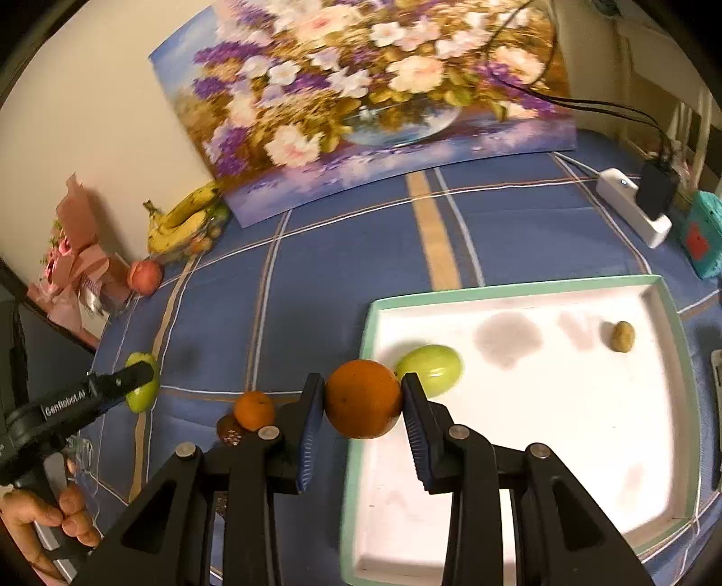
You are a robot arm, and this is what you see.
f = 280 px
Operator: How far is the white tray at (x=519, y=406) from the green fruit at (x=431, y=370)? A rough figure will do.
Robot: around 8 centimetres
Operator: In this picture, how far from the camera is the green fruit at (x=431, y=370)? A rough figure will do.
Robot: around 18 centimetres
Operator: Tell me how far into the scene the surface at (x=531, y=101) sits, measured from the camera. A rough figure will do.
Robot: around 25 centimetres
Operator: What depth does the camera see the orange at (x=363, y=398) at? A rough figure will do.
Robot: around 10 centimetres
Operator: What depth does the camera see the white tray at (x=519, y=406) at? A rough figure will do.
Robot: around 17 centimetres
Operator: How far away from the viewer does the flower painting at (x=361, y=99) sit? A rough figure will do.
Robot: around 29 centimetres
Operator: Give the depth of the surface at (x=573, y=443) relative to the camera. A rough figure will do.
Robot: around 14 centimetres
